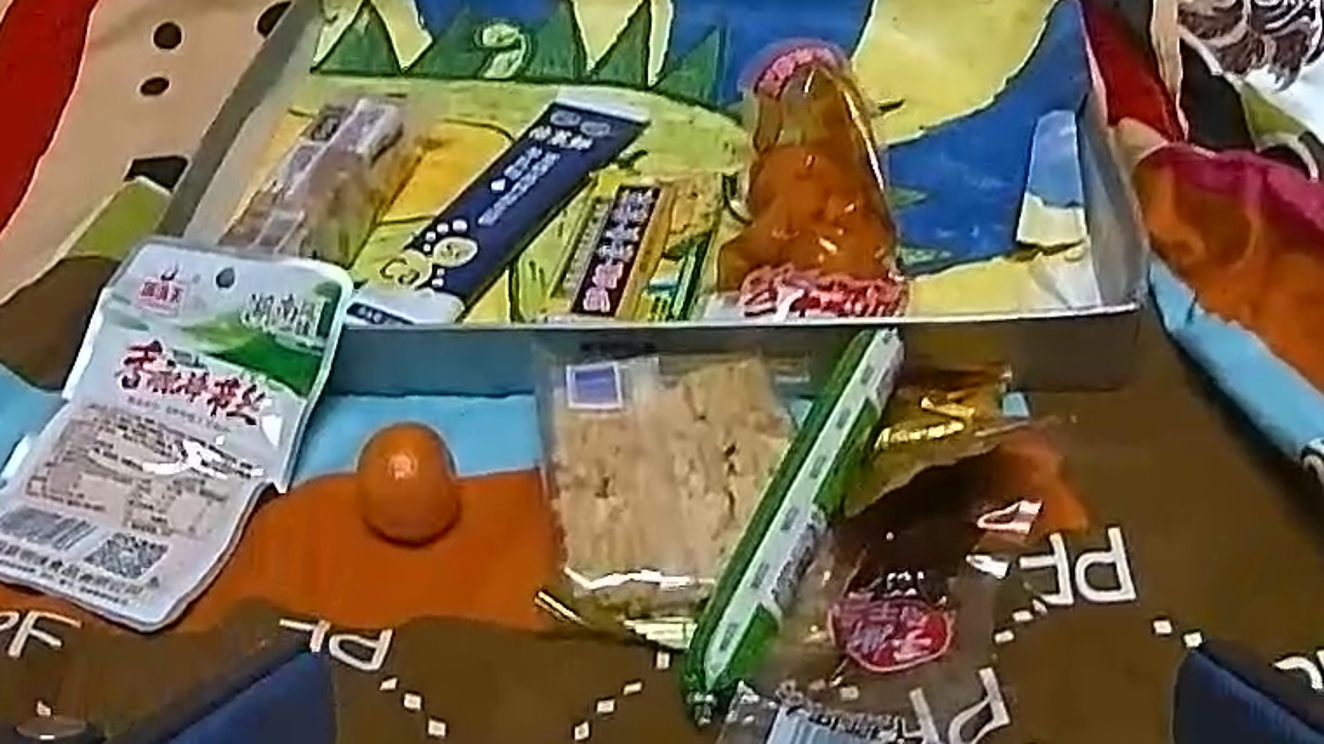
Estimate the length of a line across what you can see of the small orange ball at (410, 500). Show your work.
True size ≈ 3.6 cm
Endpoints: (391, 425), (421, 543)
Size in the image = √((421 − 391)² + (543 − 425)²) = 122 px
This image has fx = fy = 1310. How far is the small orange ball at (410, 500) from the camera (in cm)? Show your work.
Depth = focal length × true size / size in the image = 1310 × 3.6 / 122 = 38.7 cm
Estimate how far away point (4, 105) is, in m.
0.531
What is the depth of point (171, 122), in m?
0.543
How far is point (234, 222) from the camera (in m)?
0.494
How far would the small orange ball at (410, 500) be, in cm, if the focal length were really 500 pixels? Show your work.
Depth = focal length × true size / size in the image = 500 × 3.6 / 122 = 14.8 cm
